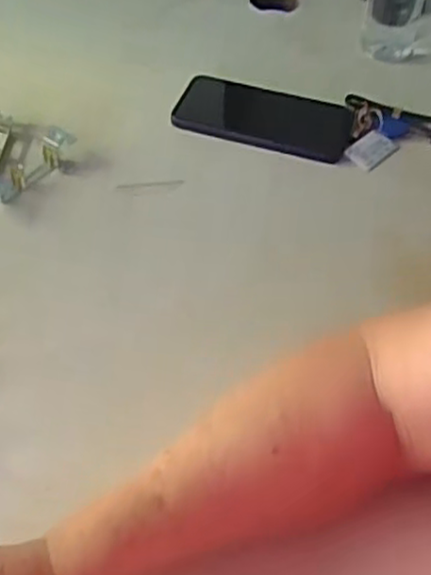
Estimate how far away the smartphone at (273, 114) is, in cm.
68.0
